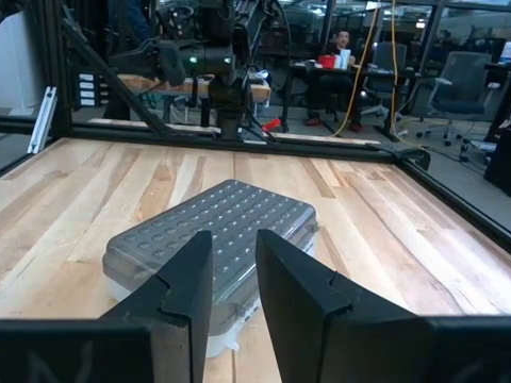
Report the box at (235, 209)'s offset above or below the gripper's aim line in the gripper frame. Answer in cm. Down by 9.3cm
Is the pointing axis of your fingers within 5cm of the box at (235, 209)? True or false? False
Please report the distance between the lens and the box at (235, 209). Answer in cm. Roughly 37.6cm
